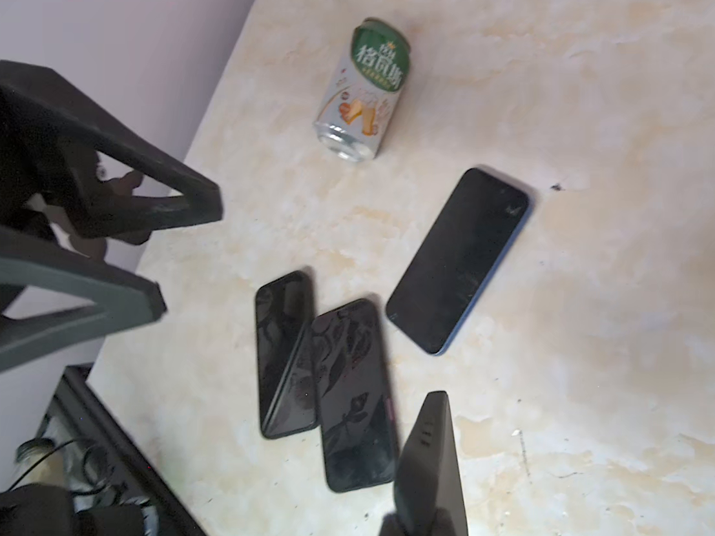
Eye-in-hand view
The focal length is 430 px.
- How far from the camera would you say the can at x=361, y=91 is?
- Around 40.1 cm.
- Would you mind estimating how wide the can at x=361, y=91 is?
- I'd put it at 6.4 cm.
